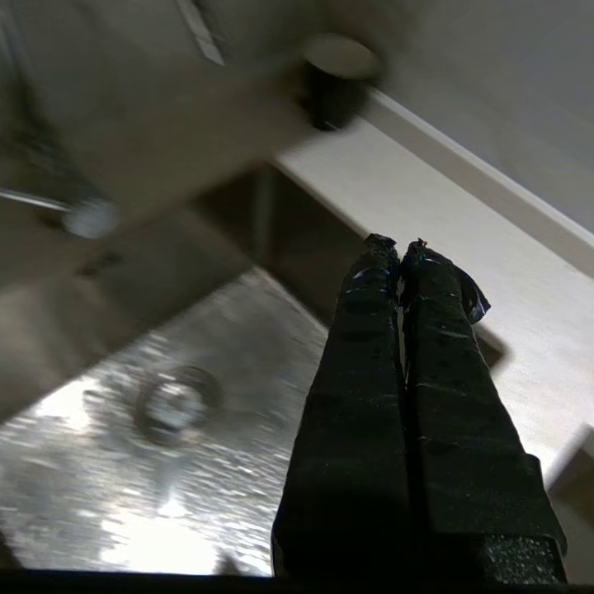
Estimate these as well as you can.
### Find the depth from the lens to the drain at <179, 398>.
71.1 centimetres.

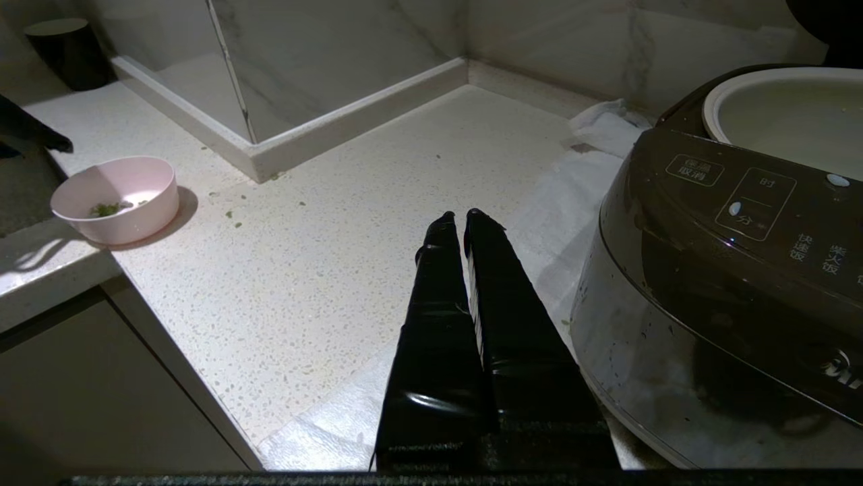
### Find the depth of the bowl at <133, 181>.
53.0 centimetres.

